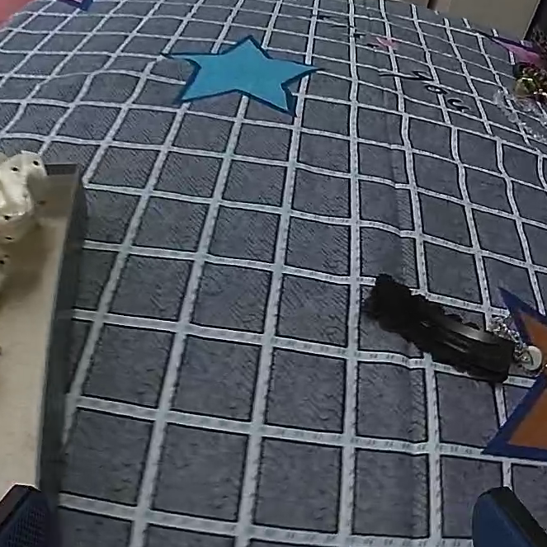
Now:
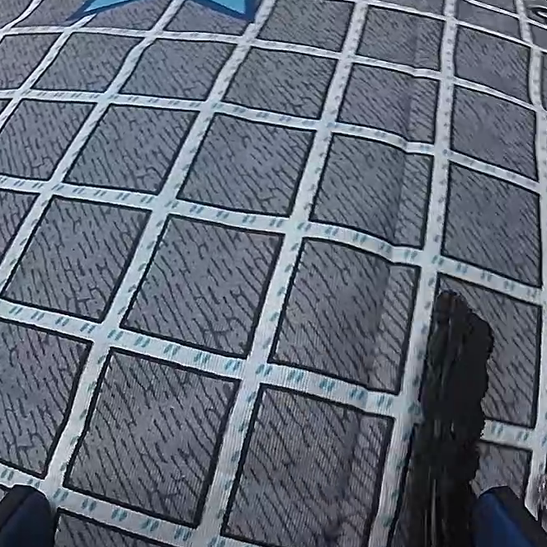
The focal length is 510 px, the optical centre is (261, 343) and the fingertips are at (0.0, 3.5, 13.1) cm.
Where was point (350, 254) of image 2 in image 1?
[383, 233]
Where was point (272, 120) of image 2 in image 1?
[326, 173]
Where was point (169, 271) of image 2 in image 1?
[299, 241]
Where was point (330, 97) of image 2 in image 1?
[351, 161]
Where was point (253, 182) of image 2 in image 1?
[327, 202]
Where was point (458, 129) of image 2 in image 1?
[419, 175]
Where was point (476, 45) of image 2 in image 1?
[420, 128]
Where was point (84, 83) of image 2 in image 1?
[208, 146]
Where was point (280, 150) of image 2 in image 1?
[335, 187]
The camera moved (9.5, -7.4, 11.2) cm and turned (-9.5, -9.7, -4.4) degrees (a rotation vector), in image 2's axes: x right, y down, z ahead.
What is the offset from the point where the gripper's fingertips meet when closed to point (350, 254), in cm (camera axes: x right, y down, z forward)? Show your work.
Match in image 1: (383, 233)
Lens distortion: small
Corrected for the turn = (383, 233) rotated by (9.5, 9.7, 4.4) degrees = (501, 145)
Shift in x = 501 - 350 = 151 px
Pixels from centre = 501 - 261 = 240 px
Depth = (focal length × move right - pixels from centre × move ahead) / shift = (510 × 9.5 - 240 × 11.2) / 151 = (4845 - 2688) / 151 = 2157 / 151 = 14.3 cm
Right of the camera = (x - centre x) × depth / focal length = (350 - 261) × 14.3 / 510 = 2.5 cm
Down from the camera = (y - centre y) × depth / focal length = (254 - 343) × 14.3 / 510 = -2.5 cm
Offset = (right, down, depth) - fingertips = (2.5, -2.5, 14.3) - (0.0, 3.5, 13.1) = (2.5, -6.0, 1.2) cm
Would the fingertips close on that exact spot? no
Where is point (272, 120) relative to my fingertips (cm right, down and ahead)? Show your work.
Match in image 1: (326, 173)
Lens distortion: significant, but it mostly cancels in the depth
Corrected for the turn = (326, 173) rotated by (9.5, 9.7, 4.4) degrees = (443, 73)
Shift in x = 443 - 272 = 171 px
Pixels from centre = 443 - 261 = 182 px
Depth = (focal length × move right - pixels from centre × move ahead) / shift = (510 × 9.5 - 182 × 11.2) / 171 = (4845 - 2038.4) / 171 = 2806.6 / 171 = 16.4 cm
Right of the camera ≈ 0.4 cm
Down from the camera ≈ -7.7 cm
Offset = (right, down, depth) - fingertips = (0.4, -7.7, 16.4) - (0.0, 3.5, 13.1) = (0.4, -11.2, 3.3) cm
Would the fingertips close on that exact spot? no
